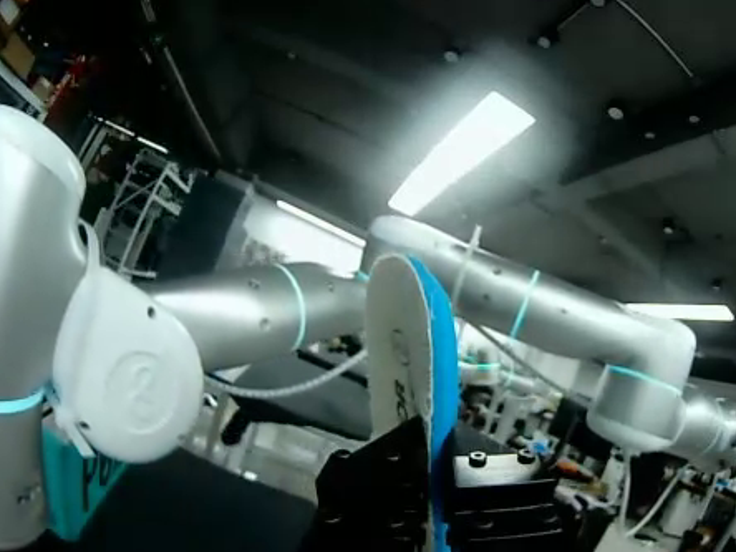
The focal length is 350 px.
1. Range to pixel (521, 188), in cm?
About 285.5 centimetres.
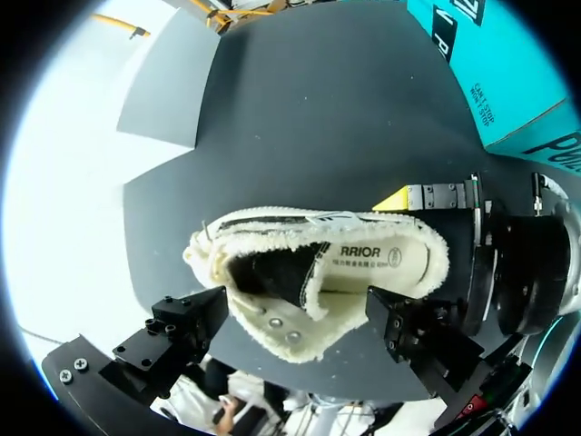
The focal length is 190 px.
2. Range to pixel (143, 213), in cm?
About 33.2 centimetres.
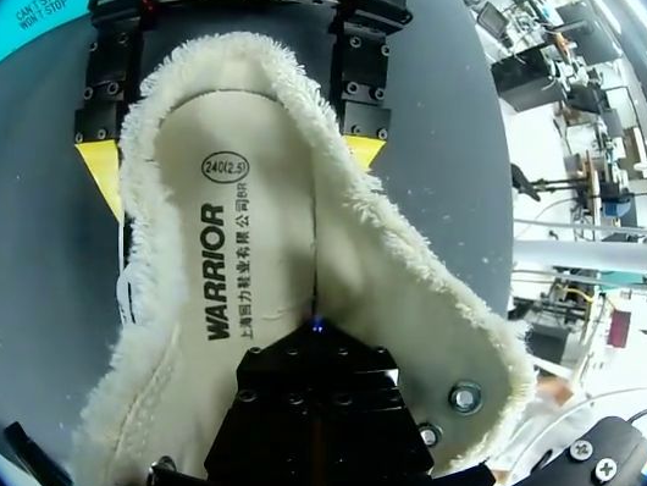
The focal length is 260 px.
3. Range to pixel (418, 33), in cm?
About 14.7 centimetres.
